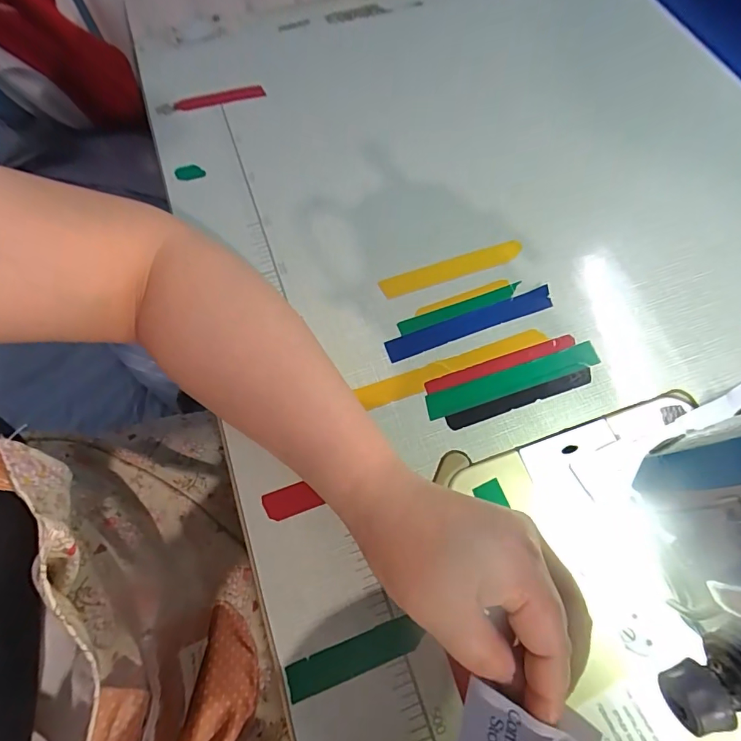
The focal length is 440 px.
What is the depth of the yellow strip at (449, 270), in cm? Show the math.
Endpoints: (381, 291), (521, 247)
Real size ≈ 10.8 cm
Apparent size = √((521 - 381)² + (291 - 247)²) = 147 px
Distance from the camera = focal length × real size / apparent size = 440 × 10.8 / 147 = 32.3 cm
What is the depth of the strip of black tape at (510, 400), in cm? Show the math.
Endpoints: (447, 425), (591, 374)
Real size ≈ 10.0 cm
Apparent size = √((591 - 447)² + (425 - 374)²) = 153 px
Distance from the camera = focal length × real size / apparent size = 440 × 10.0 / 153 = 28.8 cm
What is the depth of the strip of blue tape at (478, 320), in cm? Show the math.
Endpoints: (388, 353), (548, 296)
Real size ≈ 12.0 cm
Apparent size = √((548 - 388)² + (353 - 296)²) = 170 px
Distance from the camera = focal length × real size / apparent size = 440 × 12.0 / 170 = 31.1 cm
